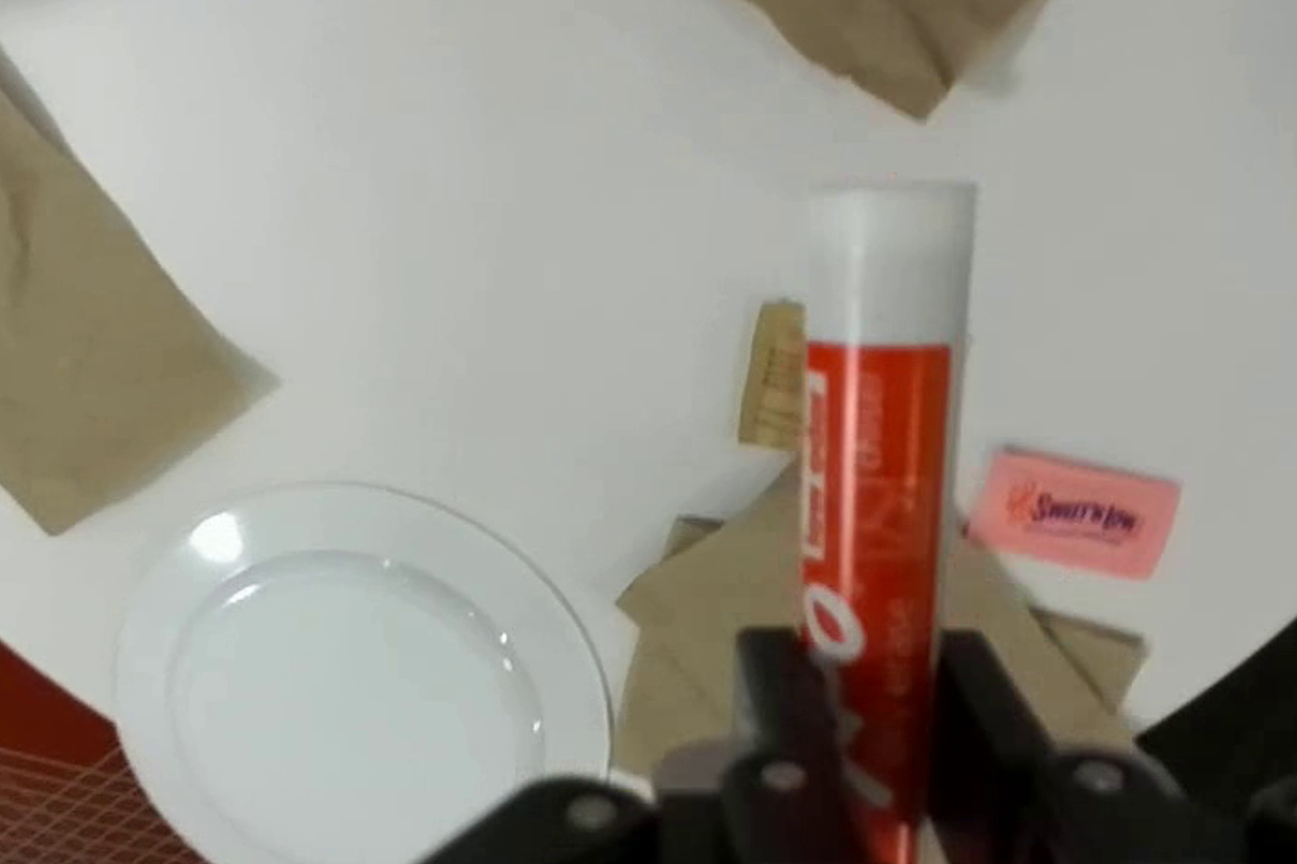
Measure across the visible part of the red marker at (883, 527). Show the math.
Physical size ~ 1.6 cm
Opposite edges: (800, 521), (944, 533)
Size in pixels = sqrt((944 - 800)**2 + (533 - 521)**2) = 144 px
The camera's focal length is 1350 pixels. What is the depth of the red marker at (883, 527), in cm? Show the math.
Distance = focal length * physical size / size in pixels = 1350 * 1.6 / 144 = 15.0 cm
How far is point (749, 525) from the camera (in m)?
0.439
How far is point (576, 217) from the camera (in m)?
0.419
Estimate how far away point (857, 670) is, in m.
0.151
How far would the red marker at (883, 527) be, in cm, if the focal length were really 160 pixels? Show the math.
Distance = focal length * physical size / size in pixels = 160 * 1.6 / 144 = 1.8 cm
